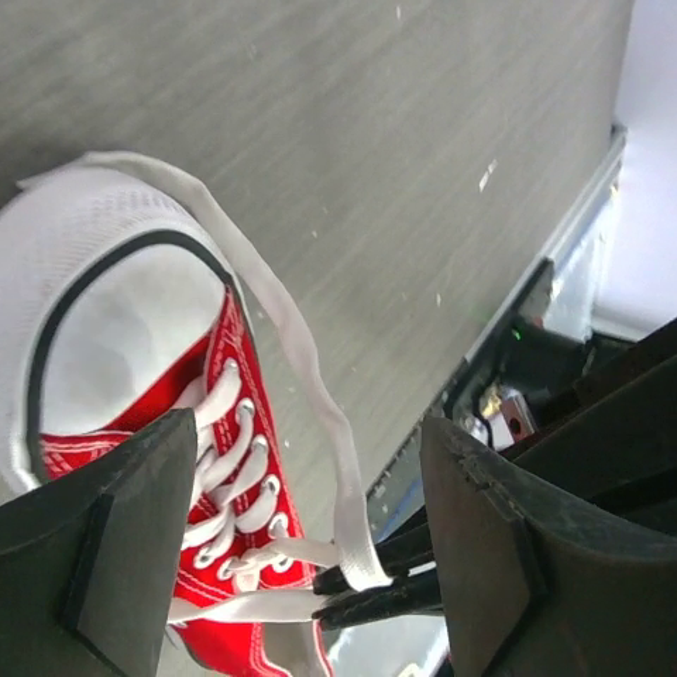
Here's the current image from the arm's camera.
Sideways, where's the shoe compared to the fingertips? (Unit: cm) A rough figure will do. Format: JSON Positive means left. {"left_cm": 5}
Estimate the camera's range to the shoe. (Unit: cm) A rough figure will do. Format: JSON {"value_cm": 15}
